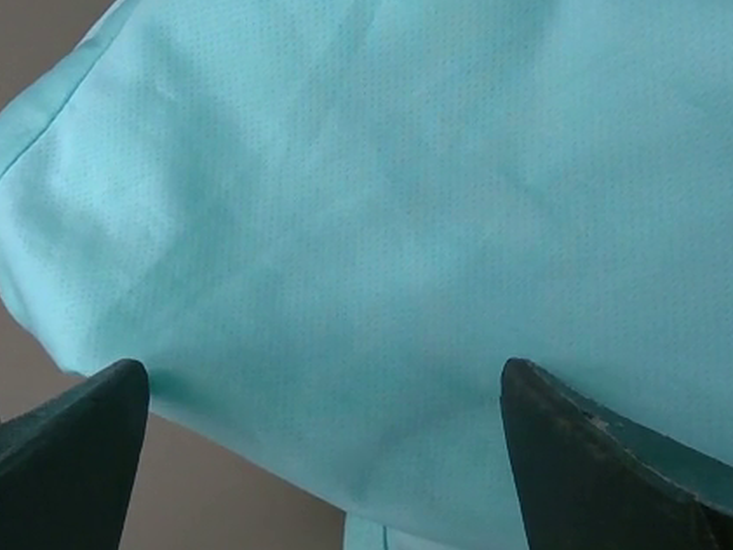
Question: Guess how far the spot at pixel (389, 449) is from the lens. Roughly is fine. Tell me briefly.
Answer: Measured from the camera, the spot at pixel (389, 449) is 0.16 meters away.

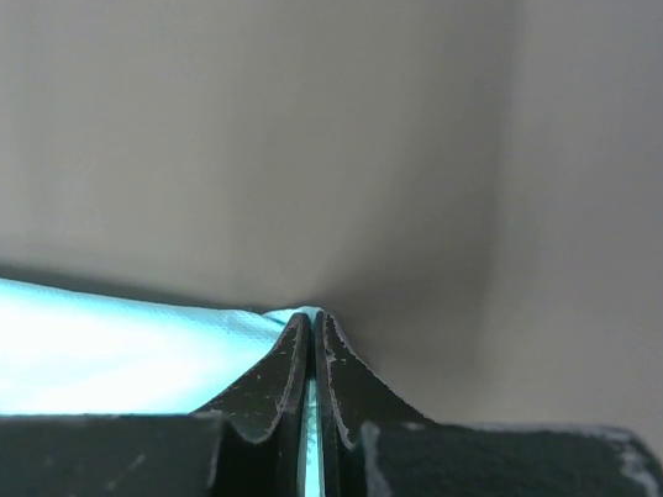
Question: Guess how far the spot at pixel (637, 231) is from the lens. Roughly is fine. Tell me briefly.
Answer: Measured from the camera, the spot at pixel (637, 231) is 0.12 meters away.

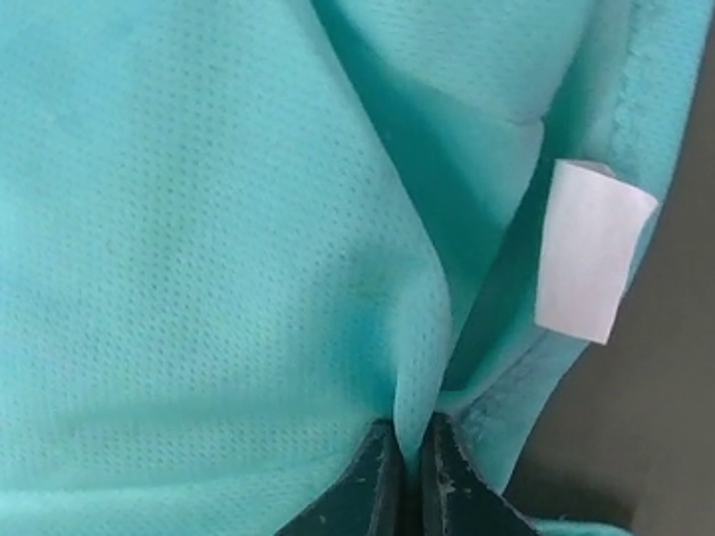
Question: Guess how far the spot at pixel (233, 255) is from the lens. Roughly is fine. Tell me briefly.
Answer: Measured from the camera, the spot at pixel (233, 255) is 0.13 meters away.

